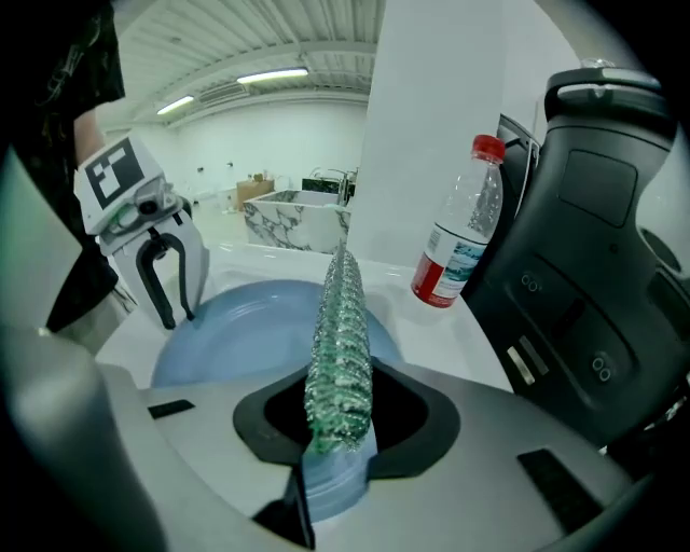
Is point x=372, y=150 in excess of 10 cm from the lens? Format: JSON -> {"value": true}
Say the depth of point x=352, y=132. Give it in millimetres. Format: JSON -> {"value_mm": 2679}
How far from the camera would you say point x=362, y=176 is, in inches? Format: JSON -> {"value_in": 10.2}
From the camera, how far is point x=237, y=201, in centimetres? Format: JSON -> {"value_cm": 294.8}
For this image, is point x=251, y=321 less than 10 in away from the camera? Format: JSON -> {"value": true}
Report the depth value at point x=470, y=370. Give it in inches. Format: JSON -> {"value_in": 5.6}
